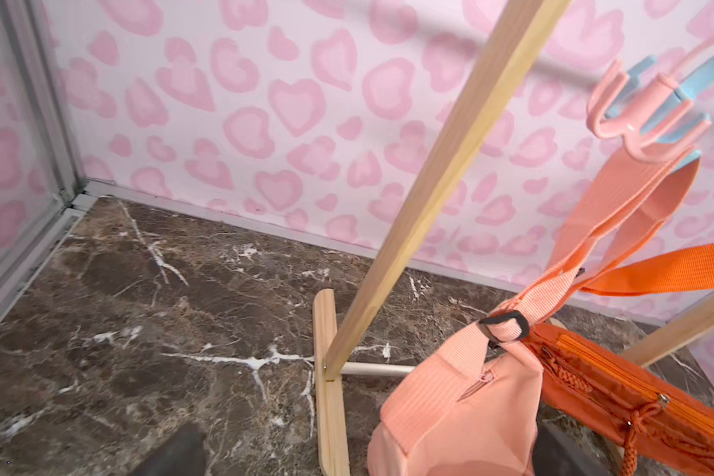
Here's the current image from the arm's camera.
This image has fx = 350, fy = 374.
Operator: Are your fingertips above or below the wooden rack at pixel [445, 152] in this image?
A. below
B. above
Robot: A. below
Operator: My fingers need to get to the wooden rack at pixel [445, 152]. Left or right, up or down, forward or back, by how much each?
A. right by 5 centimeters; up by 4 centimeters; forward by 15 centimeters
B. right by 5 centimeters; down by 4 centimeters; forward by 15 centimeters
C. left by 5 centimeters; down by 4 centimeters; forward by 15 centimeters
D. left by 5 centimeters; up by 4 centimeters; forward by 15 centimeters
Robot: A. right by 5 centimeters; up by 4 centimeters; forward by 15 centimeters
